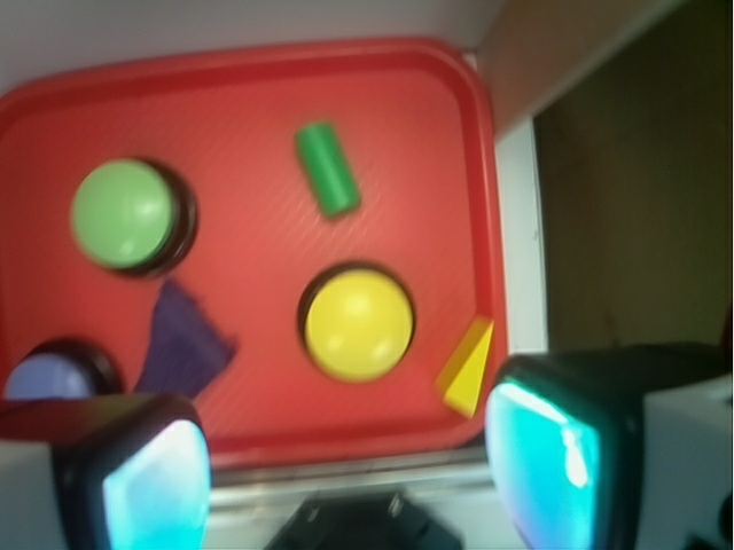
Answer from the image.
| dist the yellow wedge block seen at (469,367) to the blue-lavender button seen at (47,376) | 300 millimeters |
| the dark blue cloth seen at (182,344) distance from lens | 269 millimeters |
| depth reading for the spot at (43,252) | 271 millimeters |
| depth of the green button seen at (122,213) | 245 millimeters |
